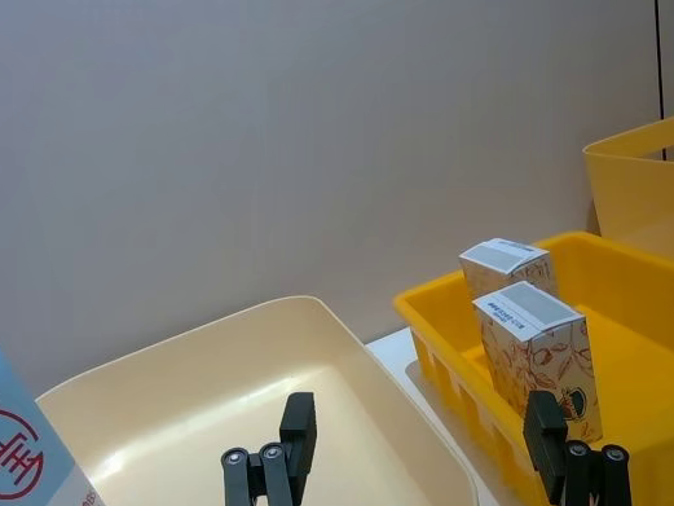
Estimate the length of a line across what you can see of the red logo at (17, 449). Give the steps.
True span ≈ 3.4 cm
Edges: (17, 416), (17, 497)
Span in pixels = 497 − 416 = 81 px
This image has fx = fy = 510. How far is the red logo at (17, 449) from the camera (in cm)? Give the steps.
Depth = focal length × true span ÷ span in pixels = 510 × 3.4 ÷ 81 = 21.4 cm
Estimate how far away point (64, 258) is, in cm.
39.9
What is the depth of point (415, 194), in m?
0.489
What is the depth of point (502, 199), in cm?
52.6
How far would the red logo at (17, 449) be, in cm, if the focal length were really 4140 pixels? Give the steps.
Depth = focal length × true span ÷ span in pixels = 4140 × 3.4 ÷ 81 = 173.8 cm
